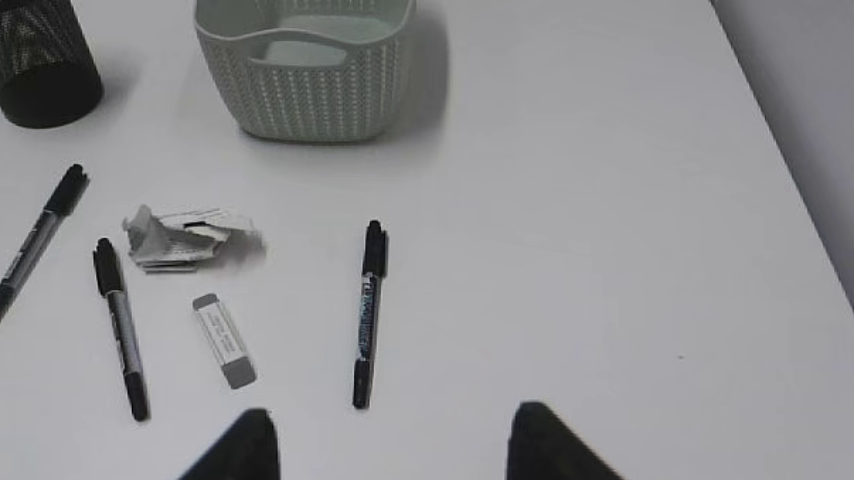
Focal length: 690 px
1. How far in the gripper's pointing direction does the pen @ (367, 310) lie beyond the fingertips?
27.6 cm
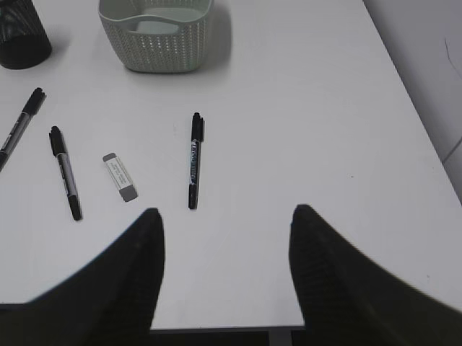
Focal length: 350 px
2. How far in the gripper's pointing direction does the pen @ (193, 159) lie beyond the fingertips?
27.2 cm
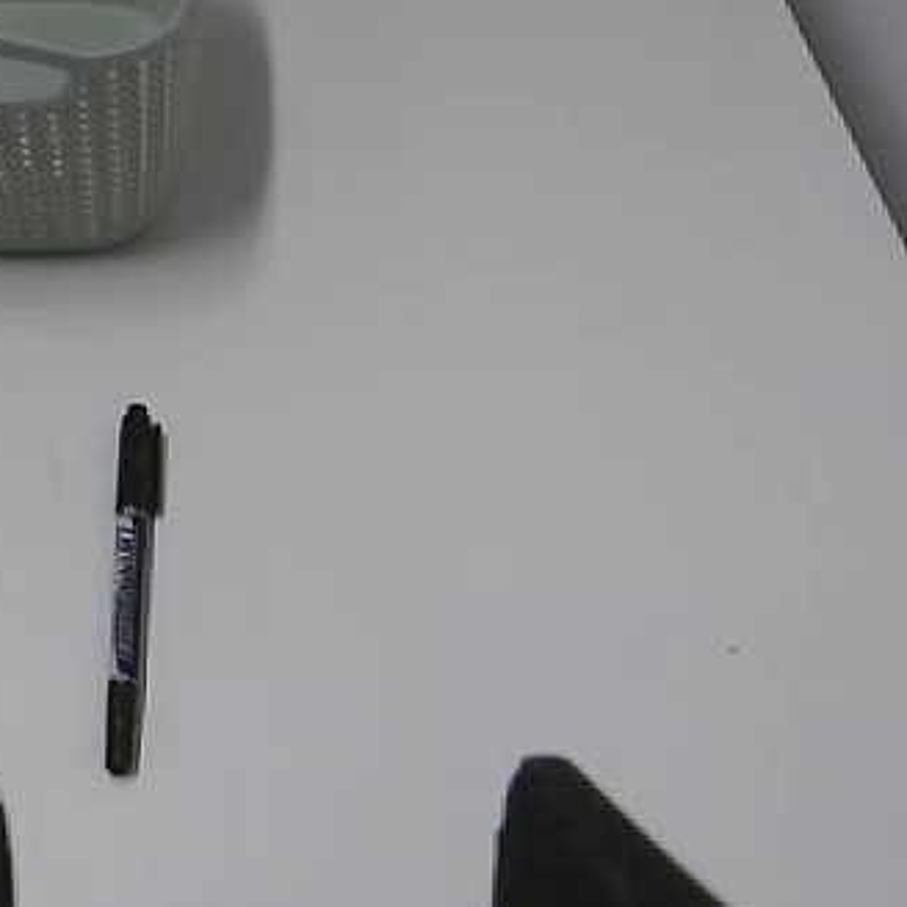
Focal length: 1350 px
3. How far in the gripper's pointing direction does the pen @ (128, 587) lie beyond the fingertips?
27.2 cm
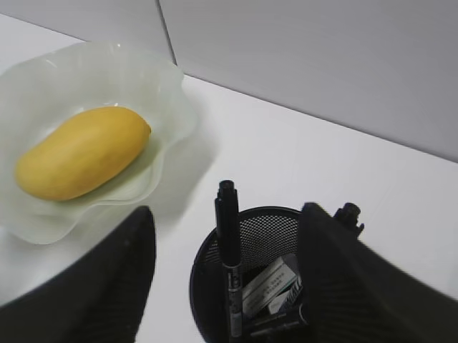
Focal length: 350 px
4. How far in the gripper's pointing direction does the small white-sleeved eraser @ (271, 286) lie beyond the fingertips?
6.2 cm
